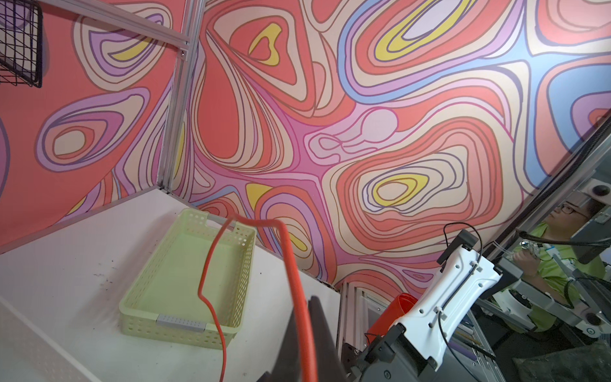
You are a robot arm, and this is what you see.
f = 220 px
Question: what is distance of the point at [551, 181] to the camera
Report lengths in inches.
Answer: 21.3

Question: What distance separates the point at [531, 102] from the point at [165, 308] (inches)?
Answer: 36.4

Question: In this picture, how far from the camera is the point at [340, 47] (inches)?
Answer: 21.3

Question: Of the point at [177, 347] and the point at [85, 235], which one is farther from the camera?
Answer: point at [85, 235]

